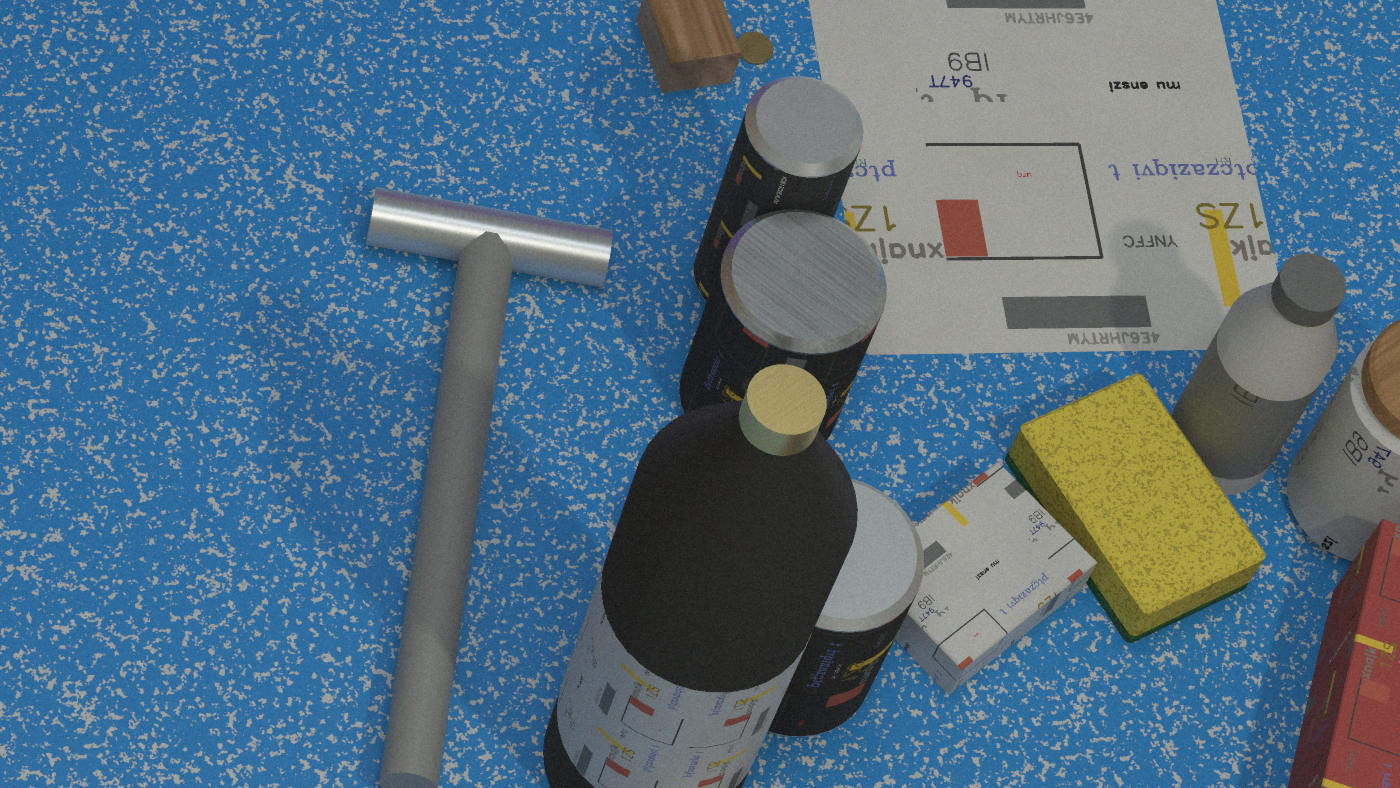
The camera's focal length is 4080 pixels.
Between the box near (987, 577) and the bottle near (706, 594), the one closer to the camera is the bottle.
Measured from the camera, point (298, 345) is 1.84 m away.
The Euclidean distance from the box near (987, 577) to the bottle near (706, 594) measures 0.29 m.
Relative to the camera, the block near (689, 42) sits at a depth of 1.93 m.
